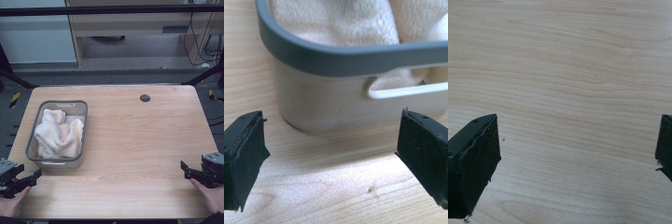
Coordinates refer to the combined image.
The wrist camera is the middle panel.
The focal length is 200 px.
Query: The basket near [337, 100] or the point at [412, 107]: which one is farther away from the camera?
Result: The point at [412, 107] is further.
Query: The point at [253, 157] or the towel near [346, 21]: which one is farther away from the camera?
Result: The towel near [346, 21] is further.
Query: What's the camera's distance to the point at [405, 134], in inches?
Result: Close to 3.9 in.
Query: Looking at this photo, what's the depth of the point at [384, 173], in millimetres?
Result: Approximately 160 mm.
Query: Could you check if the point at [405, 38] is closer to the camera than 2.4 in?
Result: No.
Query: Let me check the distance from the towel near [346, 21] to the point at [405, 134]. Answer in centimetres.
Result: ~8.4 cm
